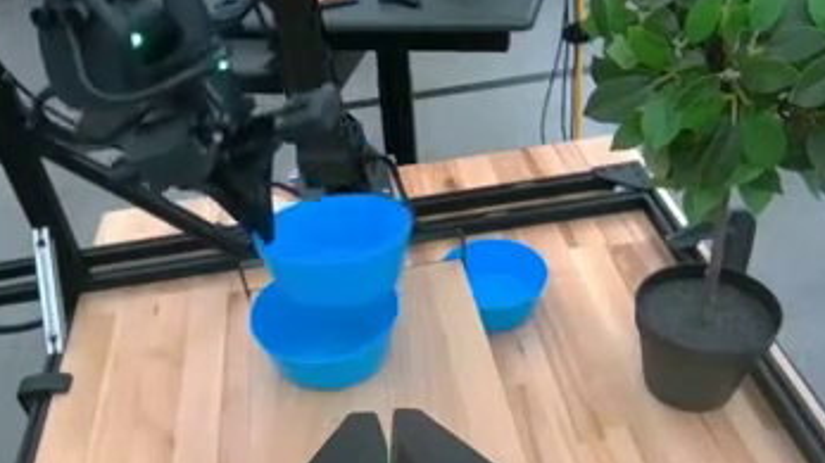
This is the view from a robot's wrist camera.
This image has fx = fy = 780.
To bring the dark pot at (697, 364) to the bright blue round plastic bowl at (334, 238), should the robot move it toward the left or the right side of the image? left
Does the width of the bright blue round plastic bowl at (334, 238) exceed 46 millimeters? Return a boolean. true
